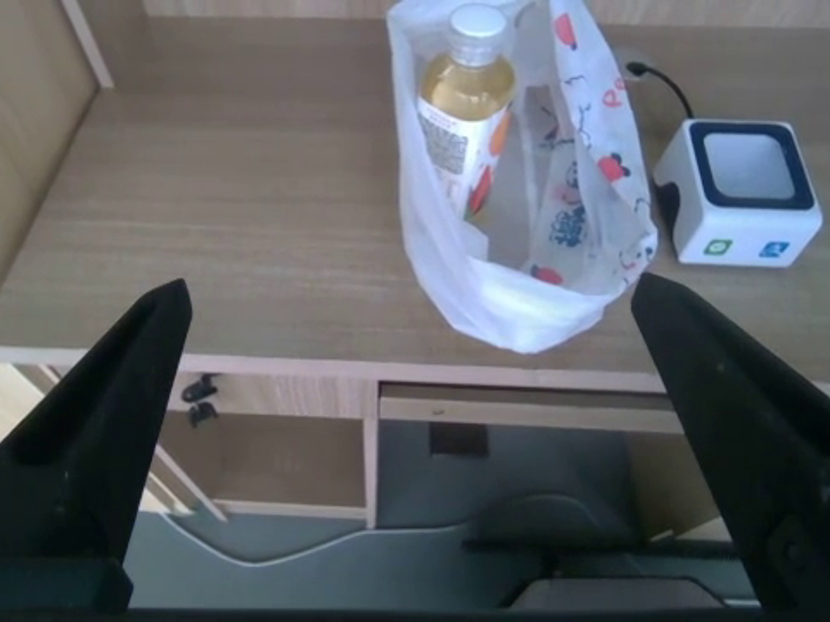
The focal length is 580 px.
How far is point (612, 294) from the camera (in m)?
0.372
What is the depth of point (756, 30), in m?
0.666
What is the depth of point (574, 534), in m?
1.033
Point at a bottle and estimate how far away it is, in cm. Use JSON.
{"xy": [466, 94], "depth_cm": 38.8}
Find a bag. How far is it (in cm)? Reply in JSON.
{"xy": [523, 291], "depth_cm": 35.8}
